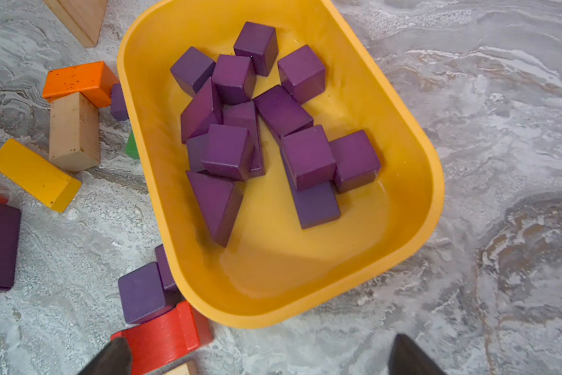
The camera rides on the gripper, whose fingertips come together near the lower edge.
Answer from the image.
Question: Fingertip proximity: the yellow storage bin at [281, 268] or the purple cube at [194, 68]?
Answer: The yellow storage bin, it's closer.

Question: what's the side-to-side gap from the fingers to the red block at [168, 337]
I need it in cm.
Answer: Best guess: 6.0 centimeters left.

Question: What is the forward (approach-axis) distance from the jaw tips to the red block at [168, 337], in cm?
Answer: 8.9 centimeters forward.

